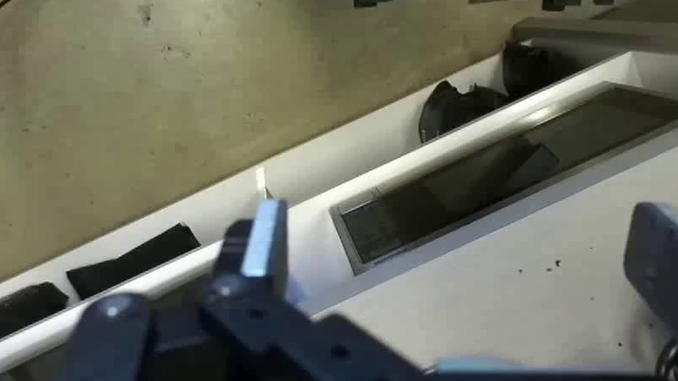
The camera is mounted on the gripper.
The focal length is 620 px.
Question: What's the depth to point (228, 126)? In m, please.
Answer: Point (228, 126) sits about 1.6 metres away.

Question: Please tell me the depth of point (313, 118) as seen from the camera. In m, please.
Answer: About 1.6 metres from the camera.

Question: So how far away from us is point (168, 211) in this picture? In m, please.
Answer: 1.5 metres, roughly.

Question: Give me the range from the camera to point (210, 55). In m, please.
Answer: Around 1.5 metres.

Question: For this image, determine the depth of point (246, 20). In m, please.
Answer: 1.5 metres, roughly.

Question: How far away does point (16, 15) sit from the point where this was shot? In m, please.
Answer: Estimated at 1.5 metres.

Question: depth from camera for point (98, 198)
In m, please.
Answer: Roughly 1.6 metres from the viewpoint.

